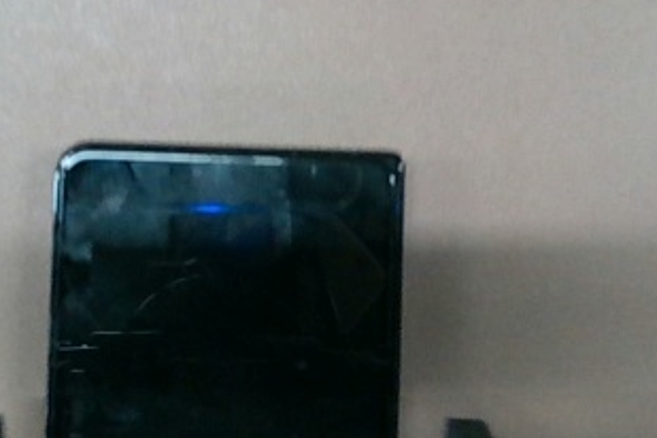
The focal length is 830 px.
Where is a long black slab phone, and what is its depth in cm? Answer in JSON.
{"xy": [228, 294], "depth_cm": 15.3}
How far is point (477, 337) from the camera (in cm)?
17.7
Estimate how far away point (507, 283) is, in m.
0.178
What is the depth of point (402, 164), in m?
0.159
